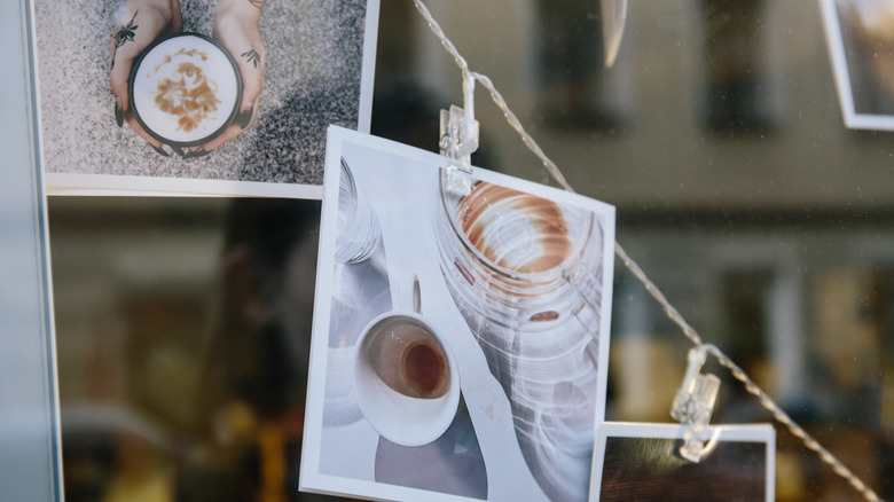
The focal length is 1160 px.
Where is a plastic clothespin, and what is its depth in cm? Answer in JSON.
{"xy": [460, 140], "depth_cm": 37.6}
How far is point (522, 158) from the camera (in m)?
0.403
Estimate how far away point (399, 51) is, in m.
0.392
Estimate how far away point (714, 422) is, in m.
0.407
